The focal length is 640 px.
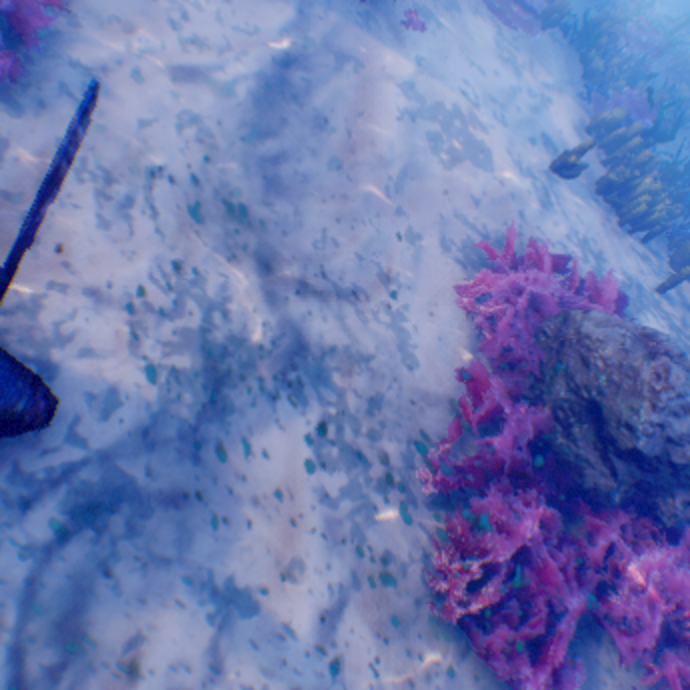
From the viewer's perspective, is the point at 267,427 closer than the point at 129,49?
Yes

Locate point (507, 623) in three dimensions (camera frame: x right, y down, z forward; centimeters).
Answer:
(121, 201, 484)

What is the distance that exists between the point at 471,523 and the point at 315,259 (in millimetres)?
2712

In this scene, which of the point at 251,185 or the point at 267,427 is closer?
the point at 267,427

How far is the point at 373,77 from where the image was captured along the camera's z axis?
7.34 metres

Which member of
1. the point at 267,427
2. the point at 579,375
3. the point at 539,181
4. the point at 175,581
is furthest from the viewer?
the point at 539,181

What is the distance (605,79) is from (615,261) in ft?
15.1

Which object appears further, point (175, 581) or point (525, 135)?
point (525, 135)

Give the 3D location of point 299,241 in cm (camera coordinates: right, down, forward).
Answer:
(-42, -101, 605)

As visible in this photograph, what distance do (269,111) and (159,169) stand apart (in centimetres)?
154

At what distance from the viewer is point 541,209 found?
7.94m

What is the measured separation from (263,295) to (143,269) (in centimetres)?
100

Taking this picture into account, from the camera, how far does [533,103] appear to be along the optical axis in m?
9.27

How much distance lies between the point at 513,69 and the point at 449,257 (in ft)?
15.0

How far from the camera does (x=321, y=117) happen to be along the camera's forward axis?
6823 millimetres

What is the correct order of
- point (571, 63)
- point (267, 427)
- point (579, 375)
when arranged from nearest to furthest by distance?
point (267, 427) < point (579, 375) < point (571, 63)

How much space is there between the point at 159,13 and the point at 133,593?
18.0 feet

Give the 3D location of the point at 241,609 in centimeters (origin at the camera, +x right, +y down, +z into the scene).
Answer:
(-64, 166, 436)

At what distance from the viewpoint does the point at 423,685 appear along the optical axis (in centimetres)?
462

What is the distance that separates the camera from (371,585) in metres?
4.81

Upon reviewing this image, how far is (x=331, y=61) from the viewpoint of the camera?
7166mm

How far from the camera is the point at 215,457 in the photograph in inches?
187

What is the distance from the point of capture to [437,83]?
25.9 feet
